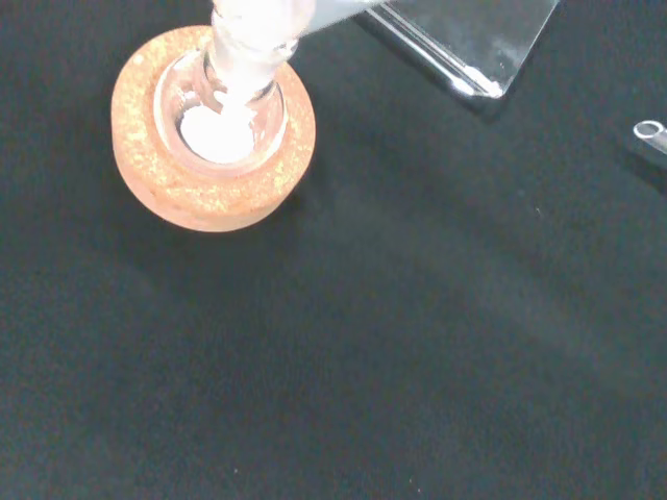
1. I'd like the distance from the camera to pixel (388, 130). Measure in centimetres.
30.6 centimetres
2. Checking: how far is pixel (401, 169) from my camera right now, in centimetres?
30.5 centimetres
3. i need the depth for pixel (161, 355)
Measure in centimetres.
25.1 centimetres
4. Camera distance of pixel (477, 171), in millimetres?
319 millimetres
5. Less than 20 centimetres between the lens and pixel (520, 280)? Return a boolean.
false
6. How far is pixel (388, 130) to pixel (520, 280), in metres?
0.098 metres
